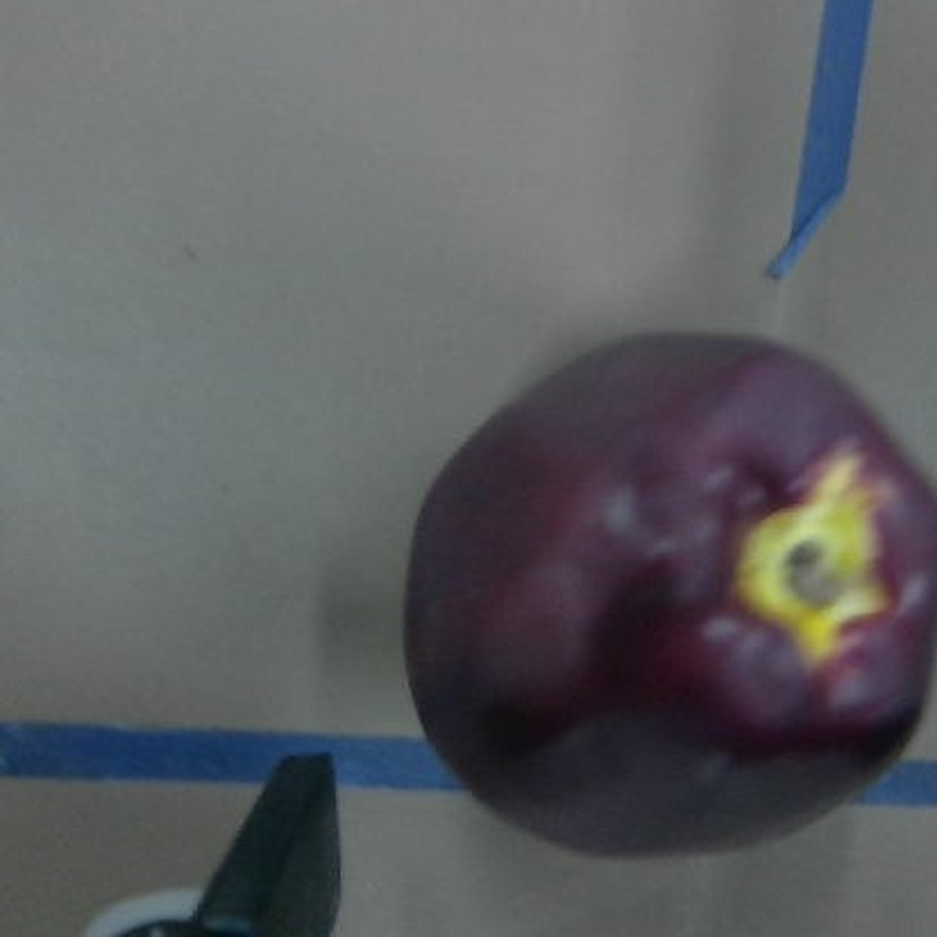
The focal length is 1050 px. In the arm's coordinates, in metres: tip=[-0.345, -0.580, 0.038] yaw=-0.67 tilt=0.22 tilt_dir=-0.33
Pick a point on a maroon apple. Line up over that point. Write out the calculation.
Maroon apple: pixel (681, 556)
Where the gripper would land: (650, 774)
Error right in the image ≈ 0.001 m
Error up in the image ≈ 0.036 m
Image right, in the arm's axes = (cos(yaw), sin(yaw)) = (cos(-0.67), sin(-0.67)) = (0.784, -0.621)
Image up, in the arm's axes = (-sin(yaw), cos(yaw)) = (0.621, 0.784)
Move = error right · image right + error up · image up = 0.001 · (0.784, -0.621) + 0.036 · (0.621, 0.784) = (0.023, 0.028) m
New position = tip + move = (-0.345, -0.580) + (0.023, 0.028) = (-0.322, -0.552) m
Length of the move = √(0.023² + 0.028²) = 0.036 m
Lined up to begin with (within 0.02 m)? 0.036 ≥ 0.02, so no
